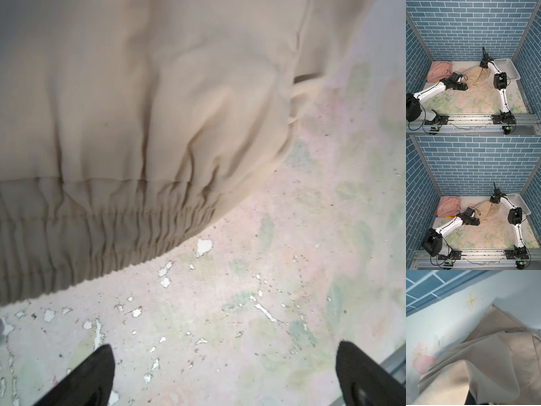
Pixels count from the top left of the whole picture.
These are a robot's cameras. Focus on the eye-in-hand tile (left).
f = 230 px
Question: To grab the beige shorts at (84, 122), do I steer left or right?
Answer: Left

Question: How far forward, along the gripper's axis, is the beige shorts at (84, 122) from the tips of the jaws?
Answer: 3.9 inches

